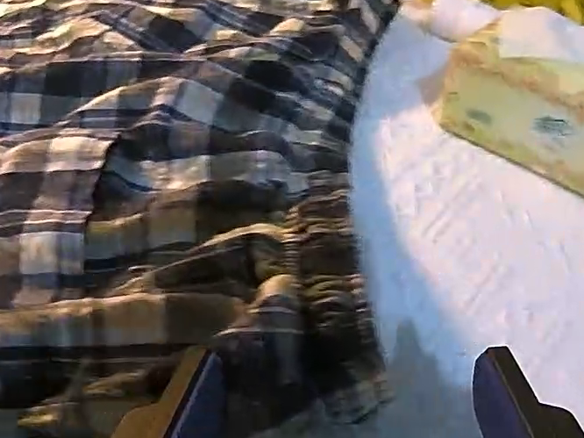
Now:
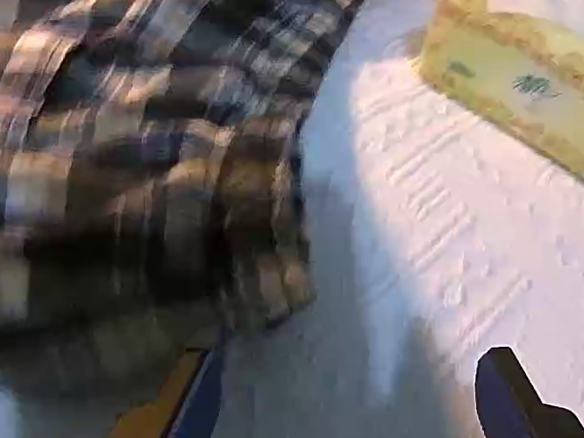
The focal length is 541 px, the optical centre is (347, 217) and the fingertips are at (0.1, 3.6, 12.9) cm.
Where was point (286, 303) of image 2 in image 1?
[376, 401]
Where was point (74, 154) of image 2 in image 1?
[156, 271]
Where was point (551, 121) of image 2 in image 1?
[572, 157]
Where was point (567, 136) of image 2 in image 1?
out of view
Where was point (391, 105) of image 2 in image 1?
[417, 161]
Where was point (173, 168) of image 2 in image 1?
[262, 285]
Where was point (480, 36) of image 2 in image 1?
[496, 82]
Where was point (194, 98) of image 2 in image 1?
[236, 183]
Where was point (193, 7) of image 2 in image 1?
[218, 88]
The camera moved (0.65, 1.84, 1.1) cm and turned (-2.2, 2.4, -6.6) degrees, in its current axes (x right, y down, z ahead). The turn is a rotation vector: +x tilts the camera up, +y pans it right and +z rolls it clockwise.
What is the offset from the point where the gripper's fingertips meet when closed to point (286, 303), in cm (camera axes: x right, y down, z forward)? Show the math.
In image 1: (376, 401)
Lens distortion: too large to triangulate
Estimated depth ≈ 13.8 cm
Right of the camera = (x - centre x) * depth / focal length = (286 - 347) * 13.8 / 541 = -1.6 cm
Down from the camera = (y - centre y) * depth / focal length = (303 - 217) * 13.8 / 541 = 2.2 cm
Offset = (right, down, depth) - fingertips = (-1.6, 2.2, 13.8) - (0.1, 3.6, 12.9) = (-1.7, -1.4, 0.9) cm
Between the fingers? maybe
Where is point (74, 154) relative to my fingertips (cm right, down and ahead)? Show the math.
In image 1: (156, 271)
Lens distortion: too large to triangulate
Estimated depth ≈ 13.5 cm
Right of the camera ≈ -7.5 cm
Down from the camera ≈ -1.7 cm
Offset = (right, down, depth) - fingertips = (-7.5, -1.7, 13.5) - (0.1, 3.6, 12.9) = (-7.6, -5.3, 0.6) cm
Between the fingers? no
